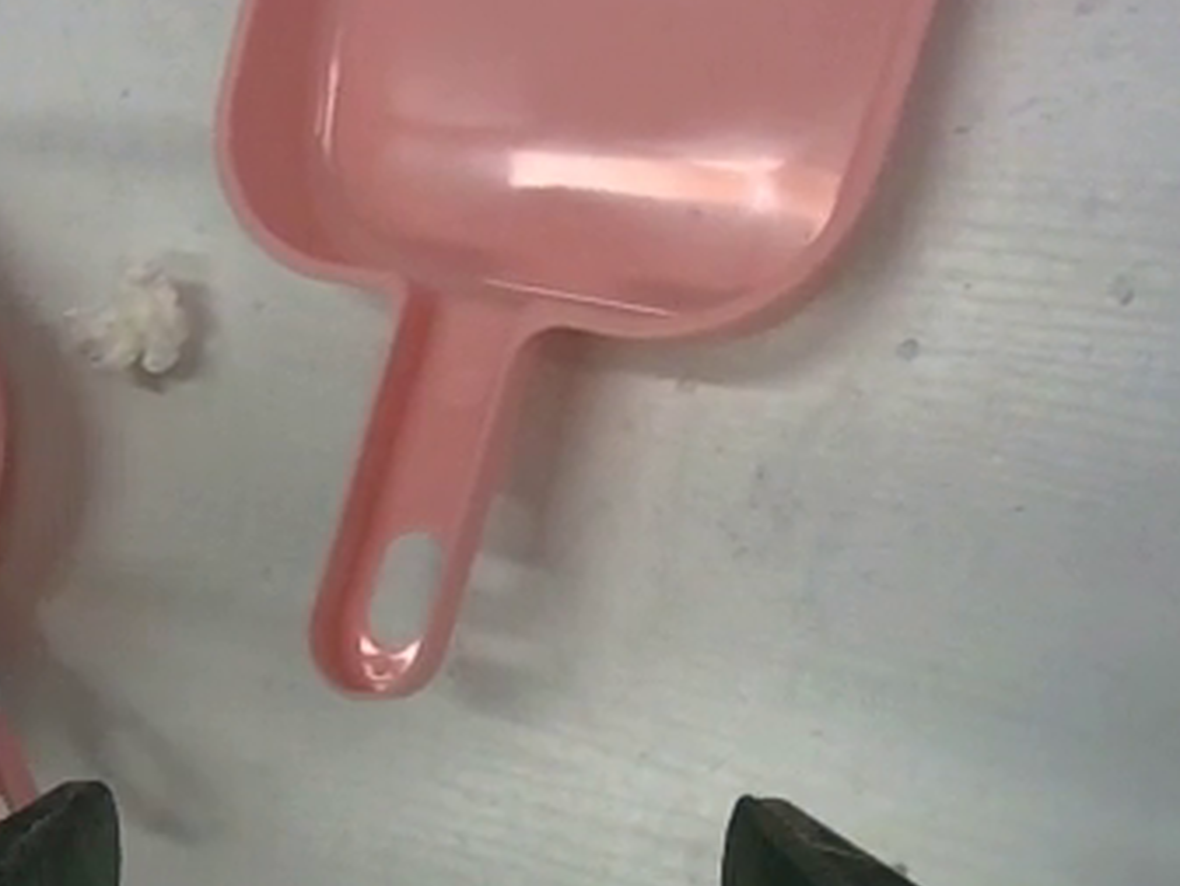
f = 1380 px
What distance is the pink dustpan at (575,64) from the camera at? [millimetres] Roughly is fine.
284mm.
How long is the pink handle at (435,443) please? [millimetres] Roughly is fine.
82mm.
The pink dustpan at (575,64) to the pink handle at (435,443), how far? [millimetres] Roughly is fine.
87mm.
